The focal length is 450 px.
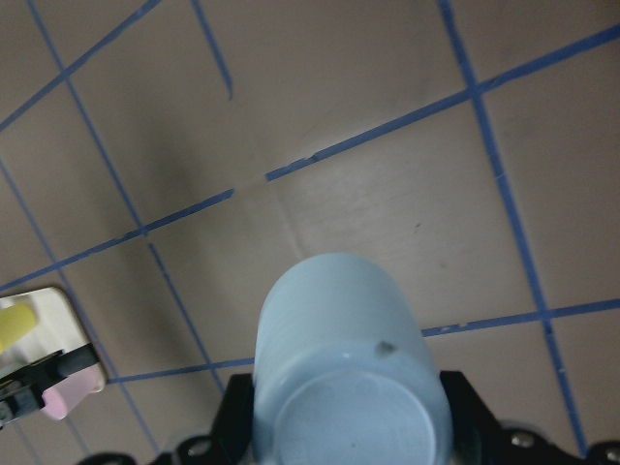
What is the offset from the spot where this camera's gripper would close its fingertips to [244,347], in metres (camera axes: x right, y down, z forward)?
(-0.112, 0.113, 0.510)

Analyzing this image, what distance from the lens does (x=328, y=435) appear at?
126mm

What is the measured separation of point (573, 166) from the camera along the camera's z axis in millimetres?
407

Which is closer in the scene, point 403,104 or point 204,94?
point 403,104

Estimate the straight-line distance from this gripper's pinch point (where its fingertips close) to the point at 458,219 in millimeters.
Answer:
346

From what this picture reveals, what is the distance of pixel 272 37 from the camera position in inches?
18.87

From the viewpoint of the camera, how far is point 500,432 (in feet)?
0.371

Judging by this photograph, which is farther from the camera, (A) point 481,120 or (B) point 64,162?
(B) point 64,162

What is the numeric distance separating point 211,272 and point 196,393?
0.825ft

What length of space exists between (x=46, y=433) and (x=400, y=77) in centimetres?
112.2

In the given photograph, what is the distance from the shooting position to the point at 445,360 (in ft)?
1.758

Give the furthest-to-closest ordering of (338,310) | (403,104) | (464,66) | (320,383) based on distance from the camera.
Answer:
(403,104) → (464,66) → (338,310) → (320,383)

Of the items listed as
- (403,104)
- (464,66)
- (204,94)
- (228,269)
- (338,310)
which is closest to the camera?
(338,310)

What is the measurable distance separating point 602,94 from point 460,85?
0.116 metres

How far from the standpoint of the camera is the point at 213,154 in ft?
1.858

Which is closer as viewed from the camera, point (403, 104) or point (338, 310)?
point (338, 310)

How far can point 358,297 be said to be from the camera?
156 millimetres

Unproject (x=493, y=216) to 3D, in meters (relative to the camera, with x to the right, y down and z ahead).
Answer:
(0.182, -0.016, 0.453)

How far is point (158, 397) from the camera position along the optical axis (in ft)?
2.656

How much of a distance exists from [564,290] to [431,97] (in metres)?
0.233

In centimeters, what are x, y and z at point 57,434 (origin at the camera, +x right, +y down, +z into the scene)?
(-58.2, 46.3, 102.6)

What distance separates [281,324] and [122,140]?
0.551m

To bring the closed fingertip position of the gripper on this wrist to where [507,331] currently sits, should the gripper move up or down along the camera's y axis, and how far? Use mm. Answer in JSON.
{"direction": "down", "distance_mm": 51}

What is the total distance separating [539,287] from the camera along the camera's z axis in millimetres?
459

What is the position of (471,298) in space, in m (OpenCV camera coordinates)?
(0.175, 0.073, 0.495)

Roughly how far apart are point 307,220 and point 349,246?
0.060 meters

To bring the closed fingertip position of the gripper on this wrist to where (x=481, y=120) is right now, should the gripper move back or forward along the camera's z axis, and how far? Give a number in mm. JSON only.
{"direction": "forward", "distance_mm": 265}
